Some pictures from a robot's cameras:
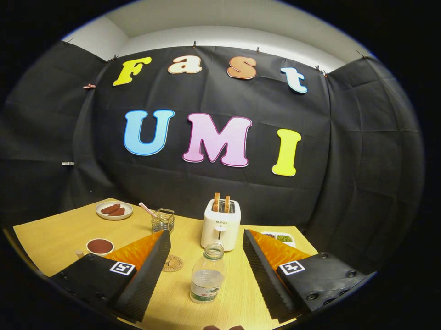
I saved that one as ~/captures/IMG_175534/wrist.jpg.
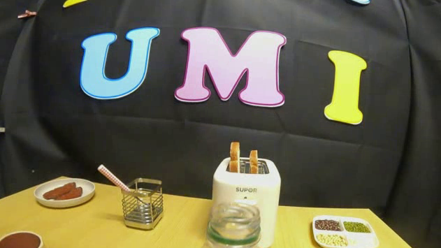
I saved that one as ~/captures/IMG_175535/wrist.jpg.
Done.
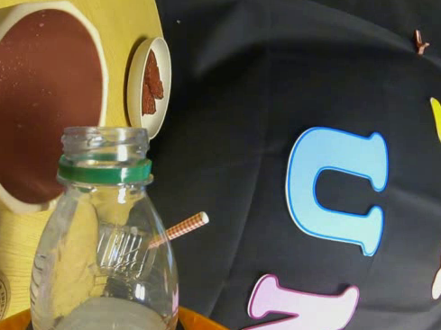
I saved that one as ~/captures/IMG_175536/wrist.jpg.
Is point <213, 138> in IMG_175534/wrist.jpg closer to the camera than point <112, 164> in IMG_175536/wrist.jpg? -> No.
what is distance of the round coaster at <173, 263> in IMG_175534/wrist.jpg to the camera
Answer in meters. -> 0.316 metres.
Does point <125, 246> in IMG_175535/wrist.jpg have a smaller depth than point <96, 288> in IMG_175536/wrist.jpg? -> No.
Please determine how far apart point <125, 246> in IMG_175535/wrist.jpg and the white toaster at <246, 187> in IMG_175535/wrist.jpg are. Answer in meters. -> 0.250 metres.
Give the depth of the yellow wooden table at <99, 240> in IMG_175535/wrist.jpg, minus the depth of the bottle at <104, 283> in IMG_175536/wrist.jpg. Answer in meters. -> 0.252 metres.
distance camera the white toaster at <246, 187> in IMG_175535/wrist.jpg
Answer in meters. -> 0.342 metres.
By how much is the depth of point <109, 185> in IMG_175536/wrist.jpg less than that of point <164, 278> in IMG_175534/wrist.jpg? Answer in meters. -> 0.159 metres.
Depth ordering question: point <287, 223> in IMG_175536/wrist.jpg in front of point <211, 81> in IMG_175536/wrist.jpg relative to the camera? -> Yes.
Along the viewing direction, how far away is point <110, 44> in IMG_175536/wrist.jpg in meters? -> 0.359 metres.
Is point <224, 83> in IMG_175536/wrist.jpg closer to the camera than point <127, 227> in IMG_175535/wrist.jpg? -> No.
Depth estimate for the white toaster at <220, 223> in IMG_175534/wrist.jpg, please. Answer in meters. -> 0.415 metres.
